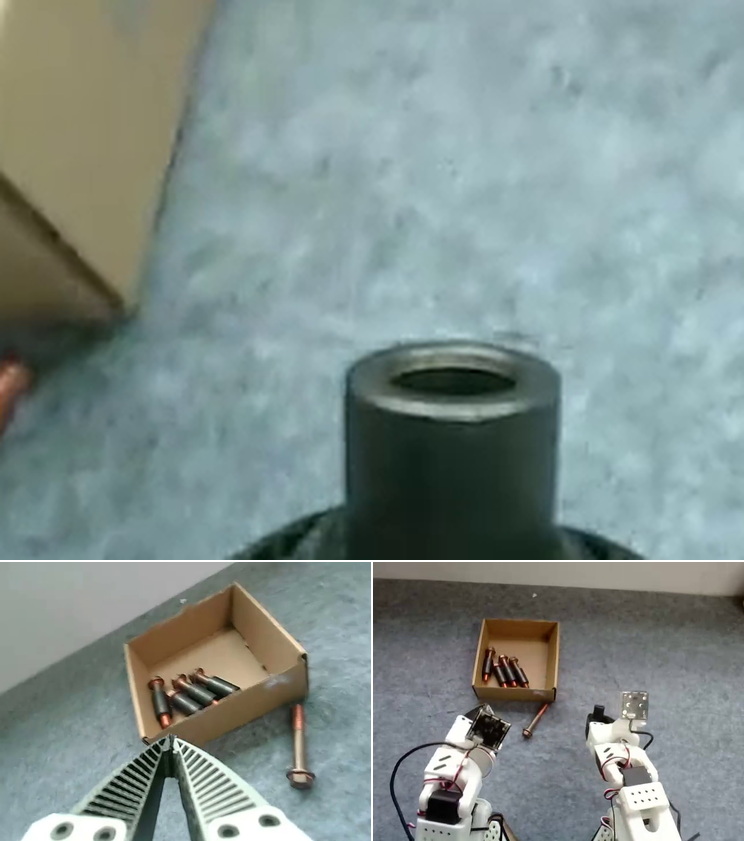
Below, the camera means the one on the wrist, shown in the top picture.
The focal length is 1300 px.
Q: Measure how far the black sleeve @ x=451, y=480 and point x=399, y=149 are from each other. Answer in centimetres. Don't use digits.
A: Eleven centimetres.
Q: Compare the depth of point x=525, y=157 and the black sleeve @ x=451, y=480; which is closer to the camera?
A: The black sleeve @ x=451, y=480.
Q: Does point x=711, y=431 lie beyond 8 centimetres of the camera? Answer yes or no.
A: Yes.
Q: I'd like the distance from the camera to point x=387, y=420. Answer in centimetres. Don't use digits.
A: Eleven centimetres.
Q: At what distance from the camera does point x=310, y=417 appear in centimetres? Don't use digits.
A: Twenty centimetres.
